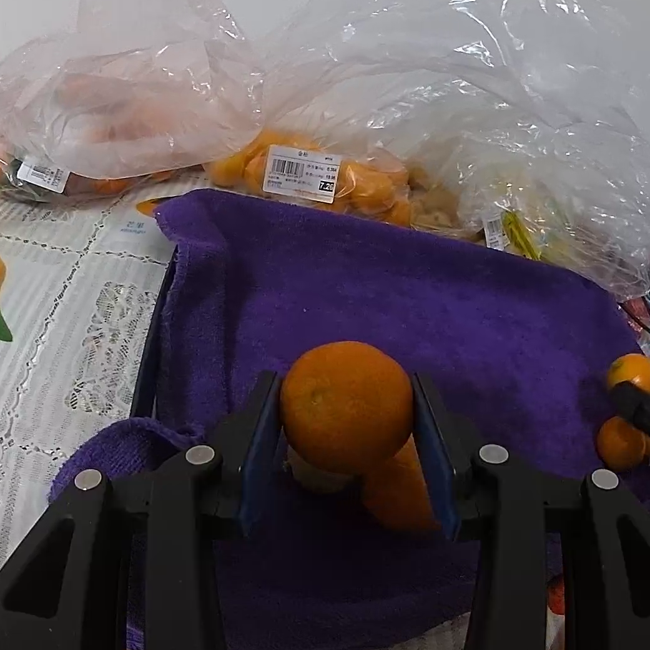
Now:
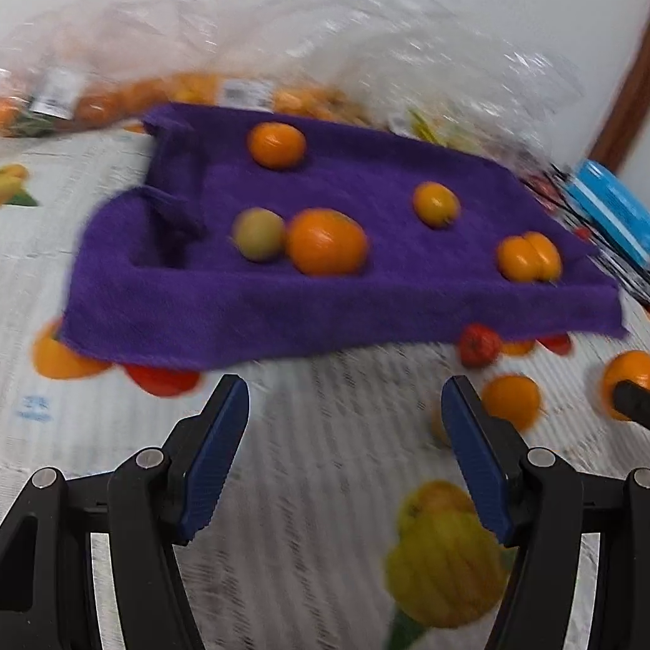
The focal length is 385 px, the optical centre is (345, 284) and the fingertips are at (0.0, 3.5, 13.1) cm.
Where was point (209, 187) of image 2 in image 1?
[245, 340]
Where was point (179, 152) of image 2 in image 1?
[201, 295]
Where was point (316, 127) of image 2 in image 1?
[393, 235]
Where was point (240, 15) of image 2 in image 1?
[300, 69]
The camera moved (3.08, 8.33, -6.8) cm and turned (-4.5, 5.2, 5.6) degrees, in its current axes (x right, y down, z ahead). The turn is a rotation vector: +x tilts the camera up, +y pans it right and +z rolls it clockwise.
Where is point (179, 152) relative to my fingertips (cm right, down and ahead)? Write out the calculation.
Same point in image 1: (201, 295)
Lens distortion: too large to triangulate
Estimated depth: about 22.2 cm
Right of the camera: about -10.7 cm
Down from the camera: about -8.5 cm
From the fingertips = (right, down, depth) - fingertips = (-10.7, -8.5, 22.2) - (0.0, 3.5, 13.1) = (-10.7, -12.0, 9.1) cm
If I closed now, would that point be between the fingertips? no
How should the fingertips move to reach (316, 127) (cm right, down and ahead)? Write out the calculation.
Same point in image 1: (393, 235)
Lens distortion: too large to triangulate
Estimated depth: about 30.7 cm
Right of the camera: about -2.4 cm
Down from the camera: about -13.4 cm
From the fingertips = (right, down, depth) - fingertips = (-2.4, -13.4, 30.7) - (0.0, 3.5, 13.1) = (-2.4, -16.9, 17.6) cm
If I closed now, would that point be between the fingertips? no
